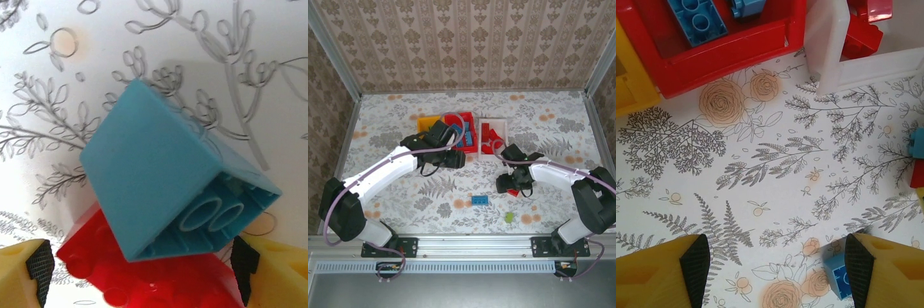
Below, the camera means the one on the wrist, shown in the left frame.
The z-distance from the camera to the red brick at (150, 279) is 8.2 centimetres.
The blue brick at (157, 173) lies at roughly 6.2 centimetres from the camera.
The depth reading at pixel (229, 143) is 8.7 centimetres.
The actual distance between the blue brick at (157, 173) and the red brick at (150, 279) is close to 4.2 centimetres.
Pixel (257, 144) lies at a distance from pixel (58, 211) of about 8.0 centimetres.
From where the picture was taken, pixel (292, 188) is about 9.0 centimetres away.
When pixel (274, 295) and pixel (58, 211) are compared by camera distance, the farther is pixel (58, 211).
